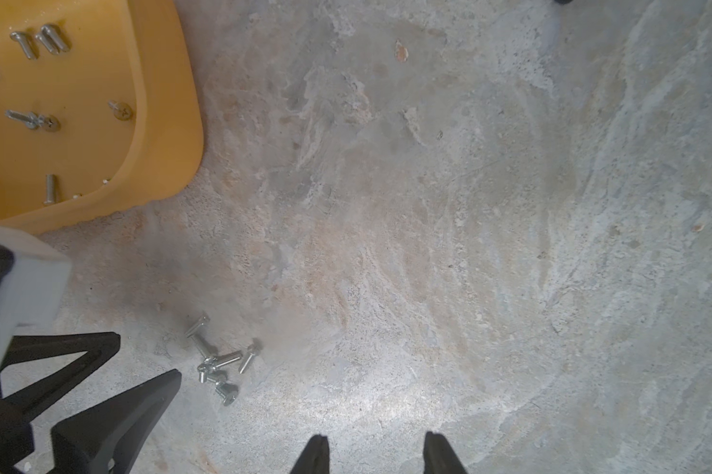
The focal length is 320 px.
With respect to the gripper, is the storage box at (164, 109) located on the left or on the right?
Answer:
Left.
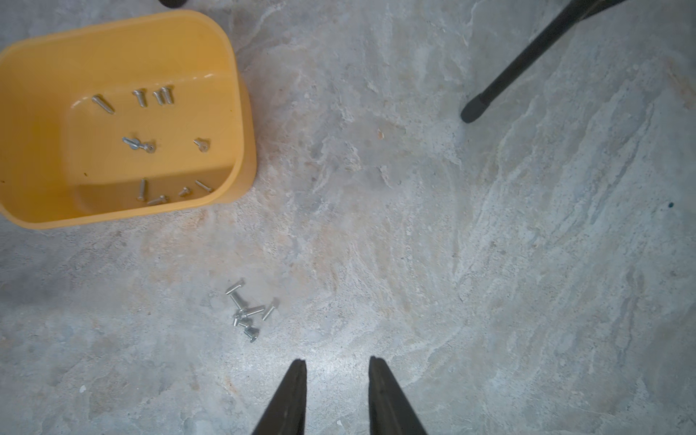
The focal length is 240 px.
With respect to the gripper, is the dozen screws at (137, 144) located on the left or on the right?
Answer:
Left.
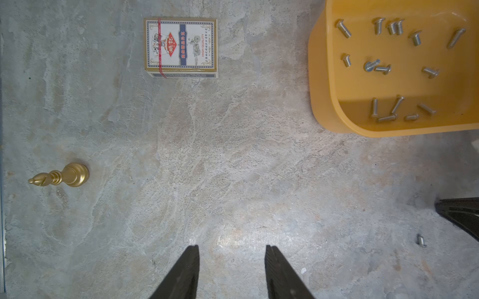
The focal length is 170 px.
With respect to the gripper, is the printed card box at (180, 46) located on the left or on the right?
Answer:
Left.
